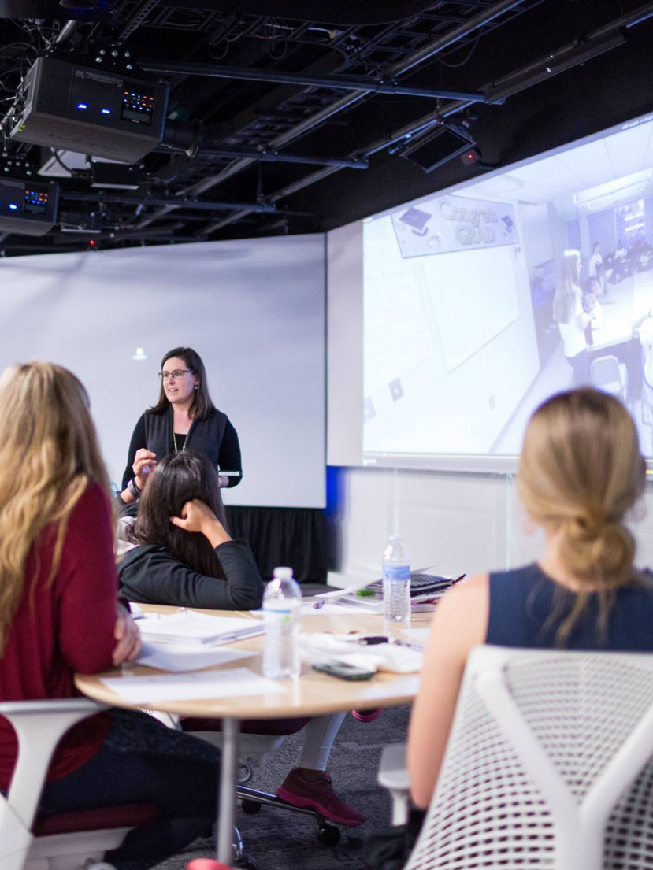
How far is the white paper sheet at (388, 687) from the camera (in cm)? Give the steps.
Edge pixels: (367, 684), (419, 684)
Physical span parallel to the image plane ≈ 9.7 cm
Span in pixels = 419 - 367 = 52 px
Focal length ≈ 1030 px
Distance from the camera = focal length * physical span / span in pixels = 1030 * 9.7 / 52 = 192.1 cm
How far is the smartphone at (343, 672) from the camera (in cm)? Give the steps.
Edge pixels: (314, 663), (371, 678)
Physical span parallel to the image plane ≈ 11.5 cm
Span in pixels = sqrt((371 - 314)^2 + (678 - 663)^2) = 59 px
Distance from the camera = focal length * physical span / span in pixels = 1030 * 11.5 / 59 = 200.8 cm
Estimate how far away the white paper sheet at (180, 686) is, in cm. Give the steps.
Edge pixels: (113, 692), (275, 681)
Physical span parallel to the image plane ≈ 30.0 cm
Span in pixels = sqrt((275 - 113)^2 + (692 - 681)^2) = 162 px
Distance from the camera = focal length * physical span / span in pixels = 1030 * 30.0 / 162 = 190.7 cm
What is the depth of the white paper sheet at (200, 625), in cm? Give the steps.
Edge pixels: (136, 624), (263, 628)
Physical span parallel to the image plane ≈ 30.1 cm
Span in pixels = sqrt((263 - 136)^2 + (628 - 624)^2) = 127 px
Distance from the camera = focal length * physical span / span in pixels = 1030 * 30.1 / 127 = 244.1 cm
